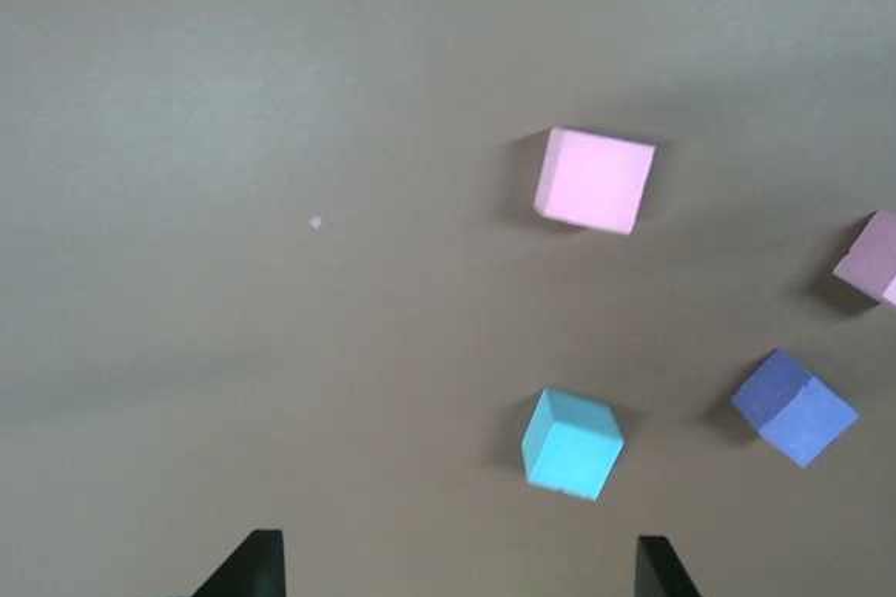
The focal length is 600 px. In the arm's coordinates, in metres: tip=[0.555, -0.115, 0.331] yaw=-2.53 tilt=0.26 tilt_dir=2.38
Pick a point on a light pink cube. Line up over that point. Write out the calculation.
Light pink cube: pixel (594, 175)
Spot straight below the gripper: (461, 277)
Error right in the image ~ 0.092 m
Error up in the image ~ 0.082 m
Image right, in the arm's axes = (cos(yaw), sin(yaw)) = (cos(-2.53), sin(-2.53)) = (-0.819, -0.574)
Image up, in the arm's axes = (-sin(yaw), cos(yaw)) = (0.574, -0.819)
Move = error right * image right + error up * image up = 0.092 * (-0.819, -0.574) + 0.082 * (0.574, -0.819) = (-0.028, -0.120) m
Goal = tip + move = (0.555, -0.115) + (-0.028, -0.120) = (0.527, -0.235) m
Distance to move = sqrt((-0.028)**2 + (-0.120)**2) = 0.123 m
Lined up before the move (within 0.02 m)? 0.123 >= 0.02, so no
